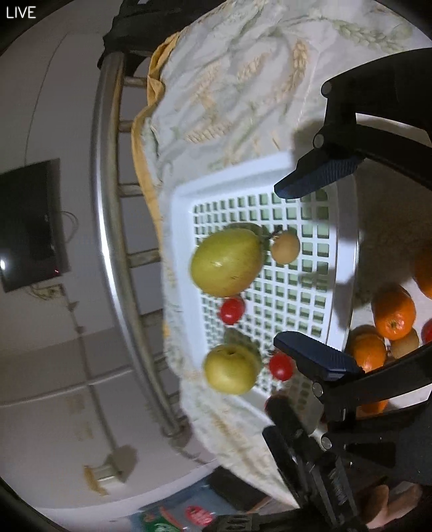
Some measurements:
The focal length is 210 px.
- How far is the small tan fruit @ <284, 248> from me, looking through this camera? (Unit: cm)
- 16.8 cm
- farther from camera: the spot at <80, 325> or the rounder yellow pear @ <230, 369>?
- the spot at <80, 325>
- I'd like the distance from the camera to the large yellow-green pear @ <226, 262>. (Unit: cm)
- 17.9 cm
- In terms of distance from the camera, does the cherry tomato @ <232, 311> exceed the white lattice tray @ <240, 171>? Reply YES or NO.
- YES
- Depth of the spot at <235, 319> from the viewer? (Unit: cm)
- 23.8 cm
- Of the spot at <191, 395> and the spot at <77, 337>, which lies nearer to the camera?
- the spot at <191, 395>
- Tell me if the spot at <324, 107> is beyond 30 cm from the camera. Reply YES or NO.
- NO
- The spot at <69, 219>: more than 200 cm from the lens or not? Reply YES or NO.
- NO
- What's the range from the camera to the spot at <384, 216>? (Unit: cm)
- 11.6 cm
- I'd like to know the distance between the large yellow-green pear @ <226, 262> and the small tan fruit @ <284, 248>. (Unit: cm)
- 5.2 cm
